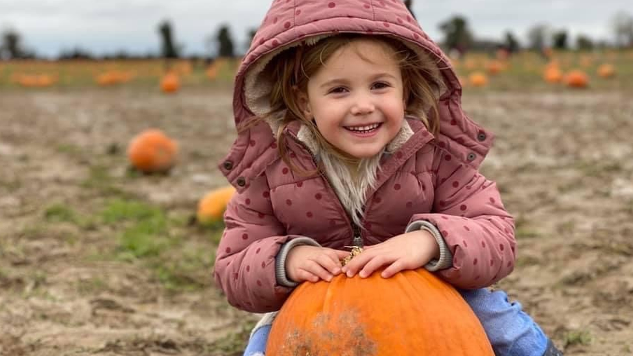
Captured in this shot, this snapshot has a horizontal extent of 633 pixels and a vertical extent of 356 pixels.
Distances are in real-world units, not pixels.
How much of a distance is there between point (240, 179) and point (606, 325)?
188 cm

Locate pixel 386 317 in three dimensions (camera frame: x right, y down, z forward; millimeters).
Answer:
(201, 399, 2168)

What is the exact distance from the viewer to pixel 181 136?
32.7ft

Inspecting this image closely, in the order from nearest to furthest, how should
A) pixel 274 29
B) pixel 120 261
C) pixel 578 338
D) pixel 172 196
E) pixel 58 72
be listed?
1. pixel 274 29
2. pixel 578 338
3. pixel 120 261
4. pixel 172 196
5. pixel 58 72

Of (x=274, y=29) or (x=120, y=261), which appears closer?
(x=274, y=29)

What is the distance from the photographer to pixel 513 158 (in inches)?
297

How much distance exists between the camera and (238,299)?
2.54 metres

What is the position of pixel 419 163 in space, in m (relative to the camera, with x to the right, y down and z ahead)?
(0.34, -0.05, 2.54)

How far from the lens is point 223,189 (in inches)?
236

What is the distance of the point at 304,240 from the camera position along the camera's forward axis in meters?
2.45

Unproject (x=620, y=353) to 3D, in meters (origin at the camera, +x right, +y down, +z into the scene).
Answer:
(1.24, 0.71, 3.09)

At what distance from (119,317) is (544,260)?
7.97ft

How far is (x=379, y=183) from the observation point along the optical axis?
97.5 inches

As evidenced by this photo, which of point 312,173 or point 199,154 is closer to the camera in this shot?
point 312,173

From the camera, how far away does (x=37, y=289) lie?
4.12 m

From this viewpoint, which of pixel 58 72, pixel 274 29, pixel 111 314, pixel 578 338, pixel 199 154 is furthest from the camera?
pixel 58 72

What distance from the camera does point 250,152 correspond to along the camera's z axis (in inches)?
102

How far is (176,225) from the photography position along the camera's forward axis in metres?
5.62

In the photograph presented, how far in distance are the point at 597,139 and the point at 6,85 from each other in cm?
1801

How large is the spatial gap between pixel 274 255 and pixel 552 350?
1.02m

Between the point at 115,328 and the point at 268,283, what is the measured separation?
1534mm

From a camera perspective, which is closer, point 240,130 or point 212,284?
point 240,130

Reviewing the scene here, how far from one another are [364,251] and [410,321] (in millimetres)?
256
